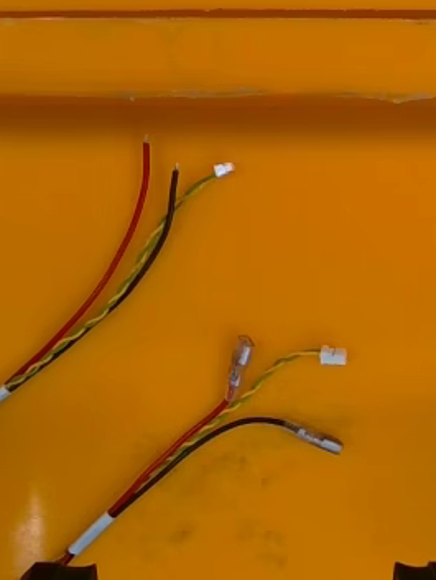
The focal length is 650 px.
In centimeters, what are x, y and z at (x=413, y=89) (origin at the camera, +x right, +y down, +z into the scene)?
(4.1, -4.2, 13.4)

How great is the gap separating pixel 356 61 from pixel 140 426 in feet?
0.49

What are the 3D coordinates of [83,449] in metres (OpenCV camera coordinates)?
(-0.048, 0.057, 0.238)

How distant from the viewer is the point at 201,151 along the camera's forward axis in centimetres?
20.3

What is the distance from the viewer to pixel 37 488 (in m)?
0.24

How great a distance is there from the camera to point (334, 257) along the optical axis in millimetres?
212

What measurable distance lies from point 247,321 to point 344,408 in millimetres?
47

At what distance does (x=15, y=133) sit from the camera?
0.20m

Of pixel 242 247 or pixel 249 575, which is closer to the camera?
pixel 242 247

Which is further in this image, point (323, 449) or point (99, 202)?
point (323, 449)

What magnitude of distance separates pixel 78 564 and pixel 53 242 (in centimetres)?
12.7

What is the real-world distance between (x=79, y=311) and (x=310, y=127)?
9.7 centimetres

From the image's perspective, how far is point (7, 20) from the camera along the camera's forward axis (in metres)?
0.13

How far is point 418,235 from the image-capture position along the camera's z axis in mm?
209

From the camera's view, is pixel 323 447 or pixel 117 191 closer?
pixel 117 191

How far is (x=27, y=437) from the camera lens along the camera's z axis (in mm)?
237

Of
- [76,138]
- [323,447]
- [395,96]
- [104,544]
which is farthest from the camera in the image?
[104,544]

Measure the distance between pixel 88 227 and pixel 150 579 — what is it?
0.14m

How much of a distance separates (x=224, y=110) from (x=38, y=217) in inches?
2.72

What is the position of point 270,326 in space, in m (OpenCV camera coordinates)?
(0.018, 0.012, 0.220)

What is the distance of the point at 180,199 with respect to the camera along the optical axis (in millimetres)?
208

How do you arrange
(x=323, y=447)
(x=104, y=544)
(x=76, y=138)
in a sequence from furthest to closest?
(x=104, y=544) > (x=323, y=447) > (x=76, y=138)

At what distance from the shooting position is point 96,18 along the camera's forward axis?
0.436 feet
